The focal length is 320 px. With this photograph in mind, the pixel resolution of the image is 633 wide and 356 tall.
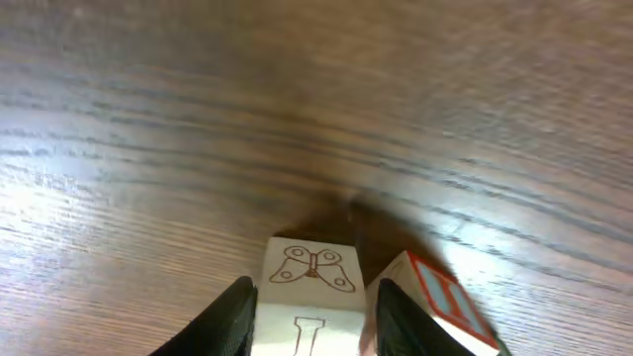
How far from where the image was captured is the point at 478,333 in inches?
3.88

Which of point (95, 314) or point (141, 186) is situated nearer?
point (141, 186)

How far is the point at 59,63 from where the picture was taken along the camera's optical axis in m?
0.090

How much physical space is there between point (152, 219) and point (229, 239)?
2.7 cm

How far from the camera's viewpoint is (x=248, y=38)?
87mm

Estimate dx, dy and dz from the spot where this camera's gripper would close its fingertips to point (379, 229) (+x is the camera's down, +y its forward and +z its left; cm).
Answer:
(-1.6, 1.8, -2.3)

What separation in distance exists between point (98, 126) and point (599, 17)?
14.5cm

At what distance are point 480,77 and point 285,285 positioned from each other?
3.18 inches

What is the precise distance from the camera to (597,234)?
114 mm

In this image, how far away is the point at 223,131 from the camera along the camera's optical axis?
0.098 metres

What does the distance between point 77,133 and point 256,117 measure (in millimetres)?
56

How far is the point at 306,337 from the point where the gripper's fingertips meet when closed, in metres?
0.013

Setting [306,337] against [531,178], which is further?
[531,178]

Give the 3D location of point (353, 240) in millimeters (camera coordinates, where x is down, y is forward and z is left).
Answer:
(23, 114, -14)

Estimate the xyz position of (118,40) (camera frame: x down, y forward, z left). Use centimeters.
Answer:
(-3.8, 8.7, 5.4)

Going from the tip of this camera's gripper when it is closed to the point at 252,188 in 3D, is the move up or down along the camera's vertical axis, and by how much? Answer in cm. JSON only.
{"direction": "up", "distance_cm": 3.1}

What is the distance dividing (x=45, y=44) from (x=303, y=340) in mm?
107

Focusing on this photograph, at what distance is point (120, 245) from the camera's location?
115 millimetres

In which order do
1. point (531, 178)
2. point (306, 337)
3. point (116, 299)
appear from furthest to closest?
point (116, 299)
point (531, 178)
point (306, 337)

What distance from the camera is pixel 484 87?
0.093 metres

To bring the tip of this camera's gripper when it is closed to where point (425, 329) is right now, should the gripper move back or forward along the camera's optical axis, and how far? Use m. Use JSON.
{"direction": "back", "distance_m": 0.032}

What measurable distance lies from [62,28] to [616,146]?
0.167 meters

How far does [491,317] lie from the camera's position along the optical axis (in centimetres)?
13.0

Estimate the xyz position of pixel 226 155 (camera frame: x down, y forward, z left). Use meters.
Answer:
(-0.007, 0.101, 0.028)

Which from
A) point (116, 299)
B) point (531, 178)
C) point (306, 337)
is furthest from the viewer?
point (116, 299)

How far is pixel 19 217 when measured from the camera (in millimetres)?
110

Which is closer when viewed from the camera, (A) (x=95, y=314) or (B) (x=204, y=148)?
(B) (x=204, y=148)
